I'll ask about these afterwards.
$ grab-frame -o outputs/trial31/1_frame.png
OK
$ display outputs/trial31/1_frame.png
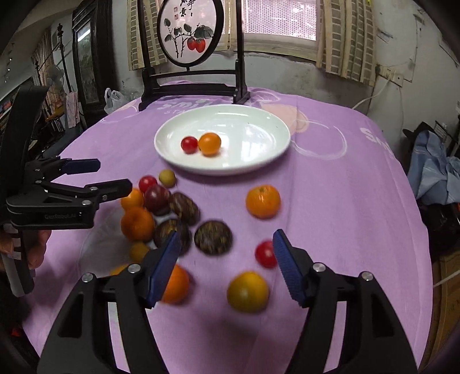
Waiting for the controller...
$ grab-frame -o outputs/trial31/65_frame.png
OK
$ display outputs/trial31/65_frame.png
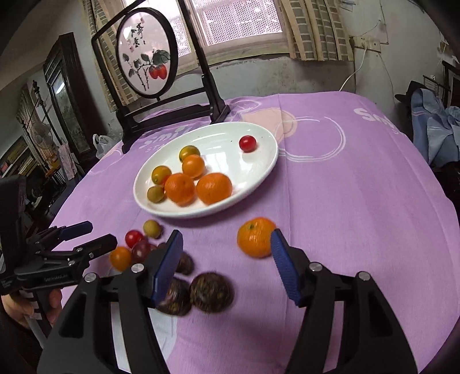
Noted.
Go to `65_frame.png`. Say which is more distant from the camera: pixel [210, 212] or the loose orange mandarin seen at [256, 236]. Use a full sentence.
For pixel [210, 212] versus the loose orange mandarin seen at [256, 236], the deeper object is pixel [210, 212].
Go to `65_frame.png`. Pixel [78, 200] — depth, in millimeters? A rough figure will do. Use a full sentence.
The distance between the lens and pixel [78, 200] is 367 mm.
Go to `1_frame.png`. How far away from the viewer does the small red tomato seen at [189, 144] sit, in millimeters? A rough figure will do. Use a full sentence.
Looking through the camera, the small red tomato seen at [189, 144] is about 291 mm away.
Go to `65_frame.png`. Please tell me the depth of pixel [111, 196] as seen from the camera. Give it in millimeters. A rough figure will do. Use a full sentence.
Along the camera's viewing axis, pixel [111, 196] is 336 mm out.
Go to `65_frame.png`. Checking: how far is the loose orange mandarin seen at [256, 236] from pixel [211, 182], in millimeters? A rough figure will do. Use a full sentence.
Taking depth into account, the loose orange mandarin seen at [256, 236] and pixel [211, 182] are 86 mm apart.
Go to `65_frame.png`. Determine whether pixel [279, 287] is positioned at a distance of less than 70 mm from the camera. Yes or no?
no
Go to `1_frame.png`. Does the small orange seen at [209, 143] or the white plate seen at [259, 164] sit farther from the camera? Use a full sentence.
Measured from the camera, the farther of the small orange seen at [209, 143] and the white plate seen at [259, 164] is the small orange.
